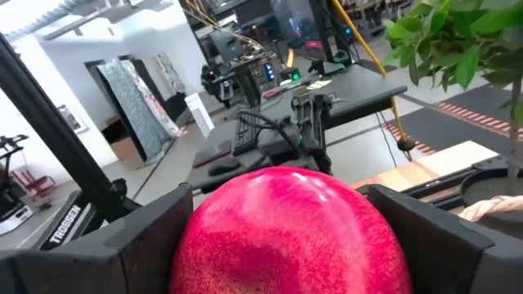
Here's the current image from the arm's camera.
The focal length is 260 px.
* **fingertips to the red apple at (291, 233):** 0.038 m
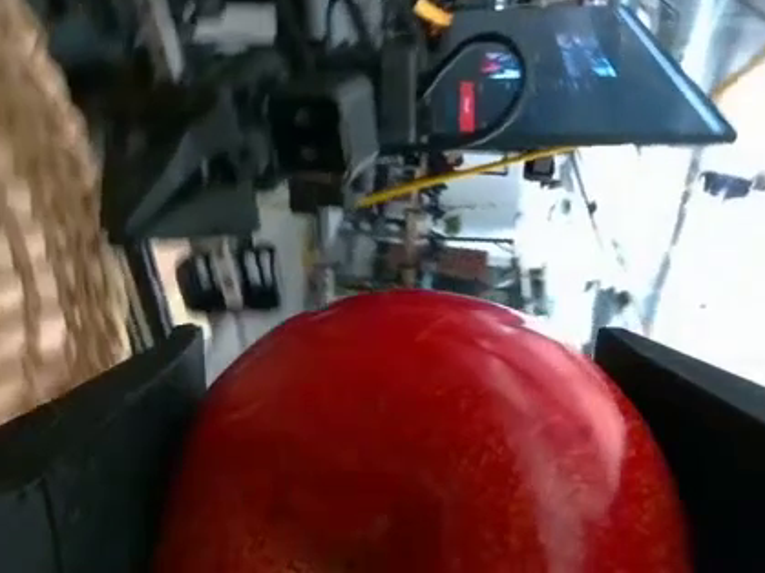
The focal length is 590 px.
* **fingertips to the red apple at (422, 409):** 0.036 m
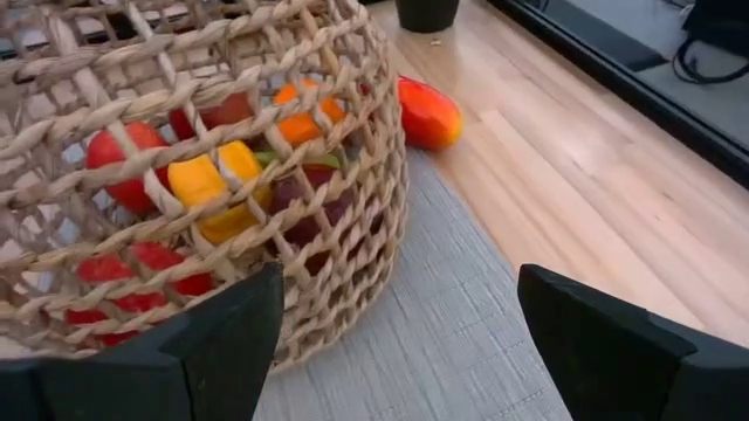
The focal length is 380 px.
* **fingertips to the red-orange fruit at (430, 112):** 0.267 m
